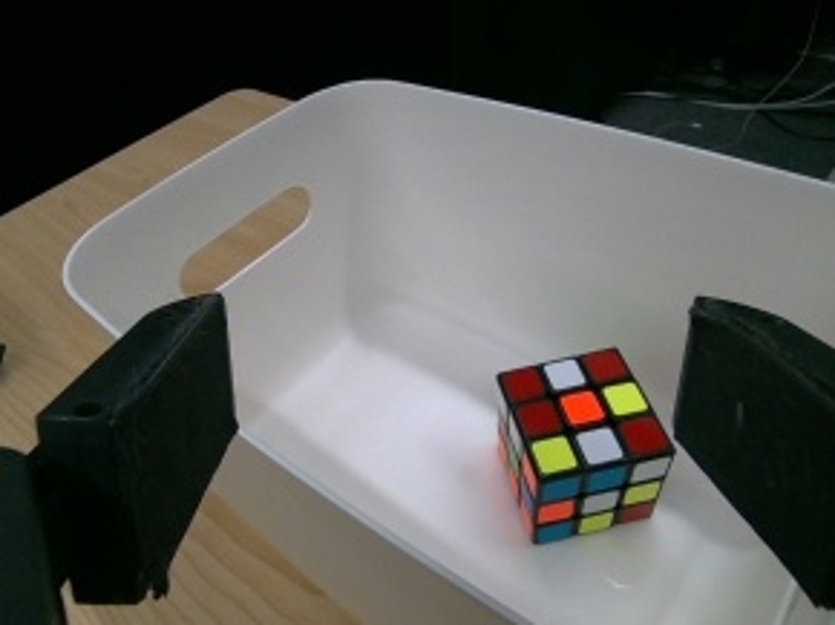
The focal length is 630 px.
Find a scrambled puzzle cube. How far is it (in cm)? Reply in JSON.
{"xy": [588, 447], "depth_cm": 24.6}
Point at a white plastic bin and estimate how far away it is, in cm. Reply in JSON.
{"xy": [516, 237], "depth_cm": 31.3}
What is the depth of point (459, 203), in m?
0.324
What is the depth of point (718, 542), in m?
0.270
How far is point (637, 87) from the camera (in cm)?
191.6
